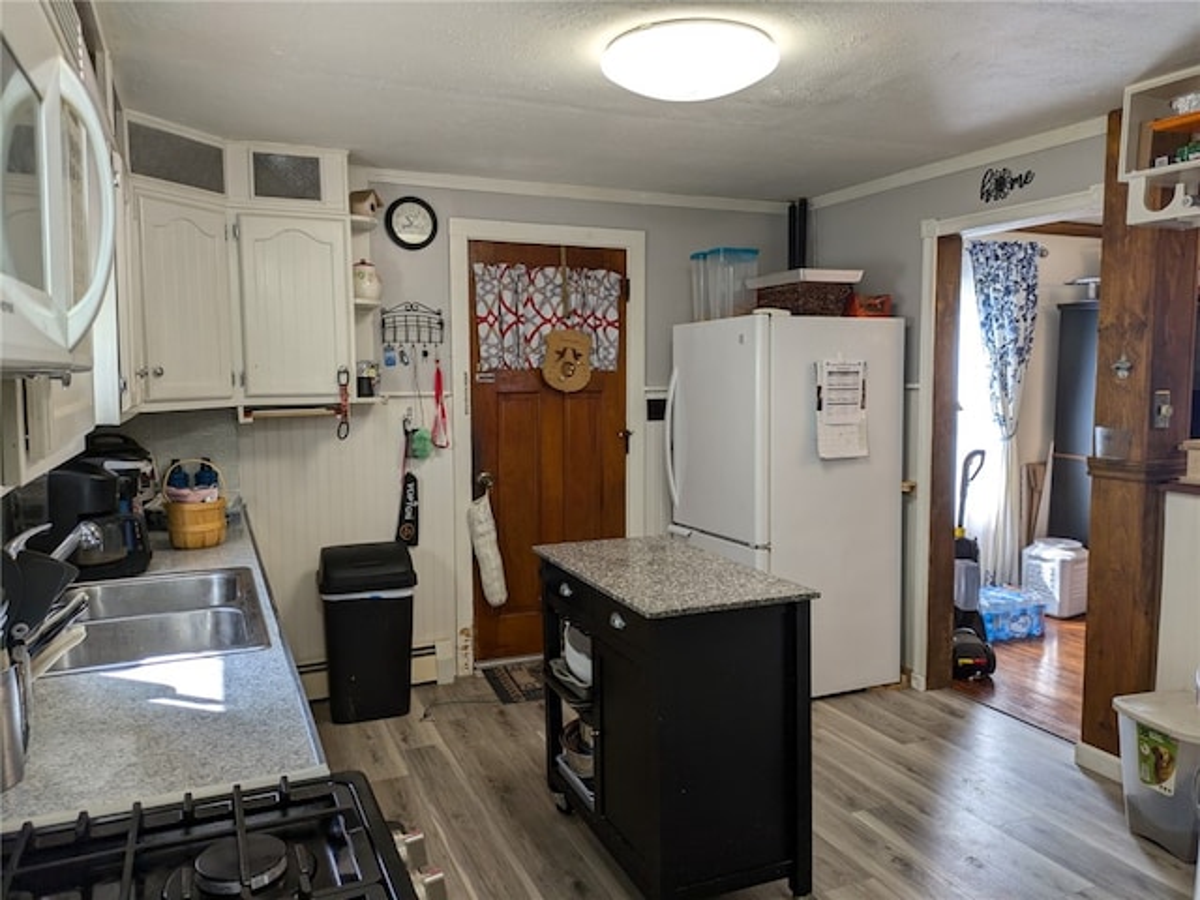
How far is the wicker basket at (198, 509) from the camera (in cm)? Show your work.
Opposite edges: (194, 458), (194, 550)
Real size ≈ 30.5 cm
Size in the image = 550 − 458 = 92 px
Focal length ≈ 890 px
Depth = focal length × real size / size in the image = 890 × 30.5 / 92 = 295.1 cm
